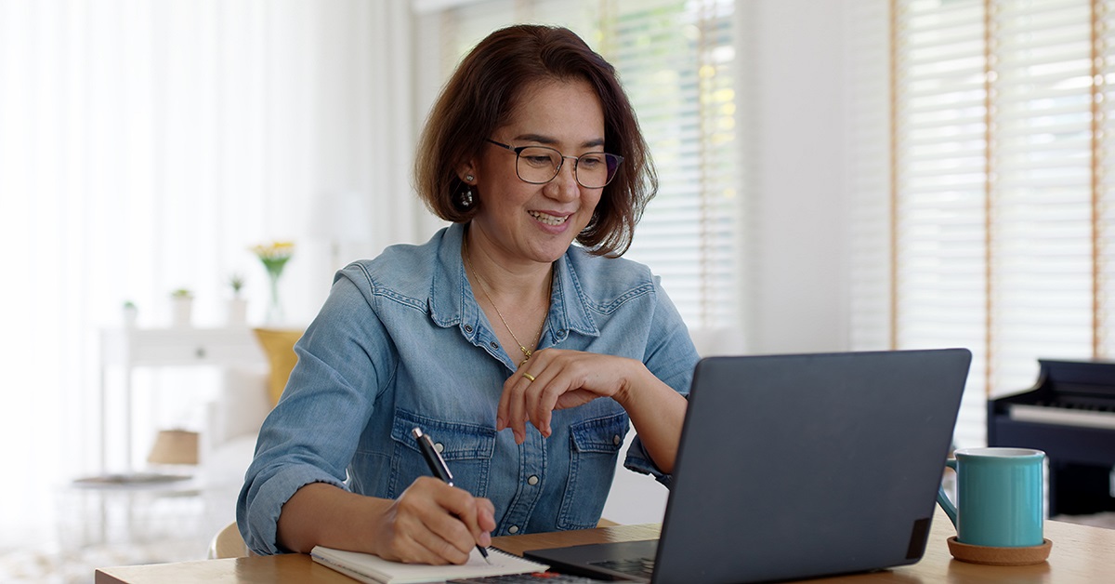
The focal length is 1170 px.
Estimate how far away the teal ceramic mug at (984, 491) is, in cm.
104.3
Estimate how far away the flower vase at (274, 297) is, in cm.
461.7
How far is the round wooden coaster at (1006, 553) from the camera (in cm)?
103.8
